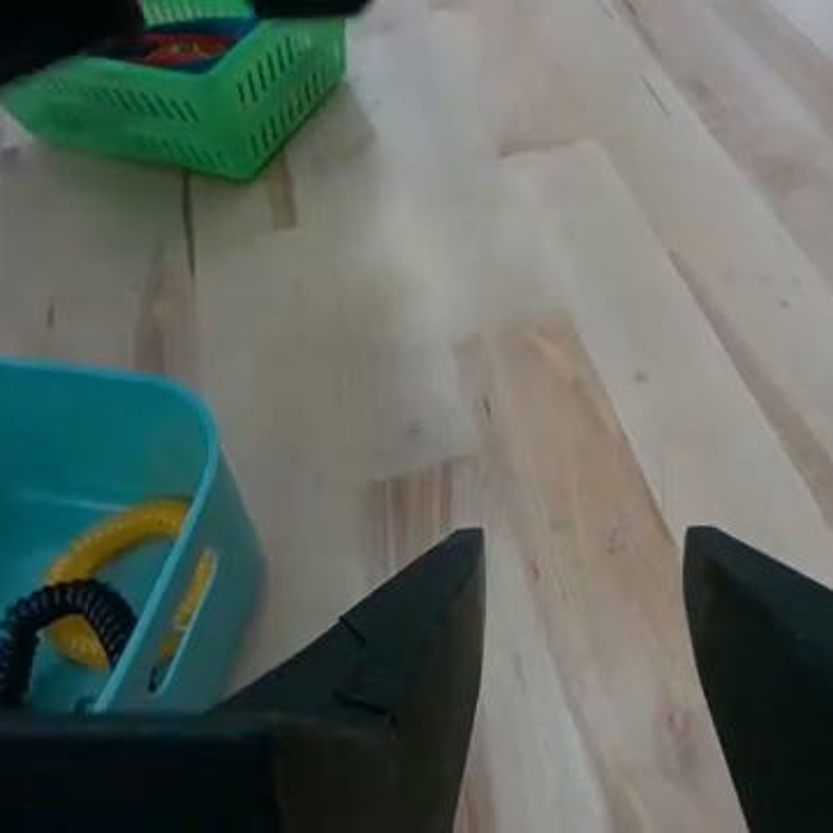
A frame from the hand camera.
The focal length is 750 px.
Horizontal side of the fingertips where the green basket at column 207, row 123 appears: left
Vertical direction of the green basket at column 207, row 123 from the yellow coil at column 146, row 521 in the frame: up
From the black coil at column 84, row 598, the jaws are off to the right as seen in the photo.
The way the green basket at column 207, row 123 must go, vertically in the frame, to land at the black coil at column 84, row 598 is down.
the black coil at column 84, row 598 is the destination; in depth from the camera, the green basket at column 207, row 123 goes closer
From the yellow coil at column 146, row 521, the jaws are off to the right as seen in the photo.
